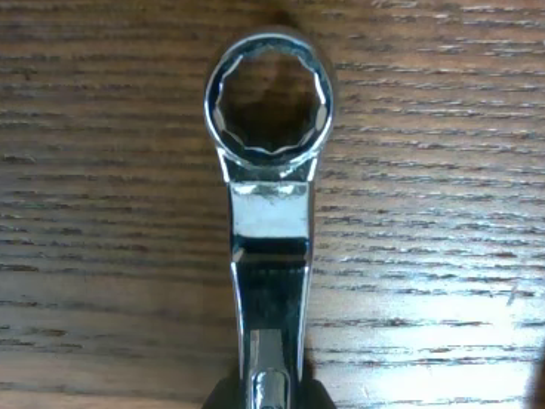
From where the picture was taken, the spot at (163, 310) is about 89 mm away.
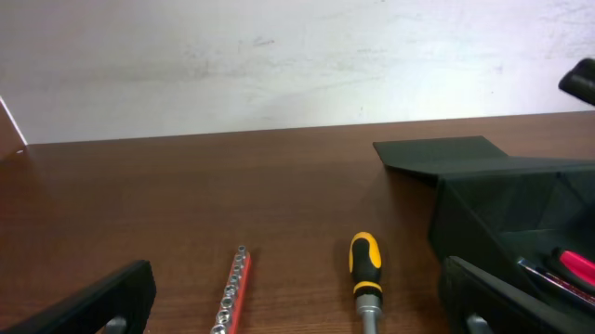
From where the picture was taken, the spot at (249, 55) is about 546 mm away.
